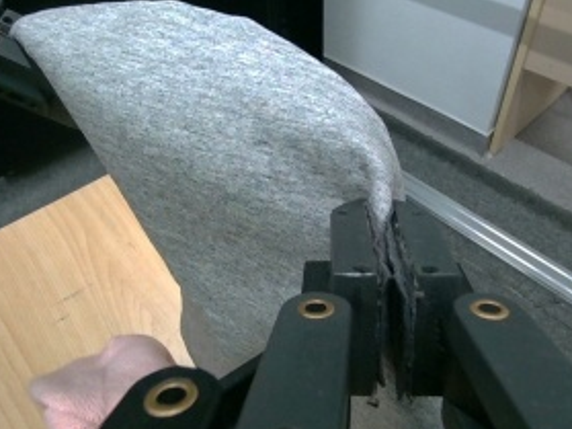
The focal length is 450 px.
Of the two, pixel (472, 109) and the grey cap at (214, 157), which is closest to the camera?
grey cap at (214, 157)
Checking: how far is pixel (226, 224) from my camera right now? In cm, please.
12.8
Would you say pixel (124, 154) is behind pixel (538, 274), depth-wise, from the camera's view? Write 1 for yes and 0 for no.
0
